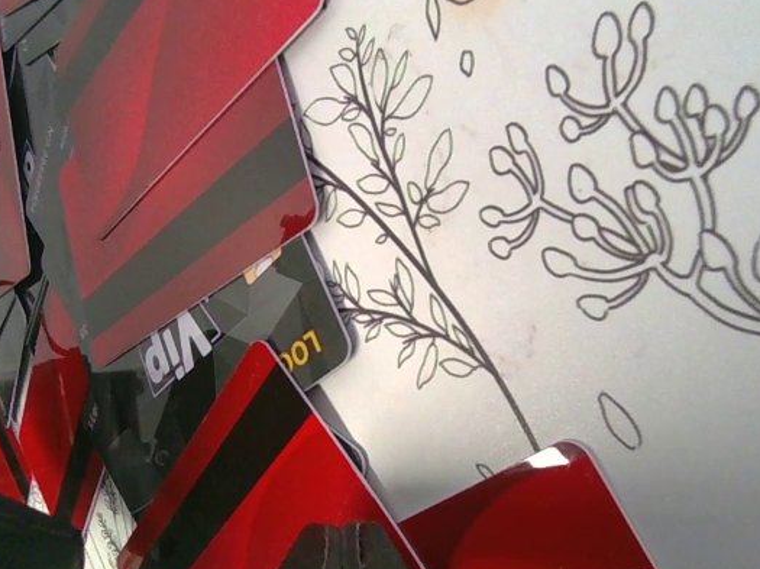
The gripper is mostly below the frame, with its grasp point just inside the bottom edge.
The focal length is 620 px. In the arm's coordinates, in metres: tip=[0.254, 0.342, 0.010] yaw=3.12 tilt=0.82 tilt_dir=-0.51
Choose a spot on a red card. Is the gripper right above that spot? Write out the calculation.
Red card: at (262, 478)
Going straight down, the gripper lands at: (370, 548)
Error right in the image ≈ -0.024 m
Error up in the image ≈ 0.006 m
Image right, in the arm's axes = (cos(yaw), sin(yaw)) = (cos(3.12), sin(3.12)) = (-1.000, 0.022)
Image up, in the arm's axes = (-sin(yaw), cos(yaw)) = (-0.022, -1.000)
Move = error right × image right + error up × image up = -0.024 × (-1.000, 0.022) + 0.006 × (-0.022, -1.000) = (0.024, -0.007) m
Goal = tip + move = (0.254, 0.342) + (0.024, -0.007) = (0.278, 0.335) m
Length of the move = √(0.024² + (-0.007)²) = 0.025 m
Lined up (within 0.02 m)? 0.025 ≥ 0.02, so no
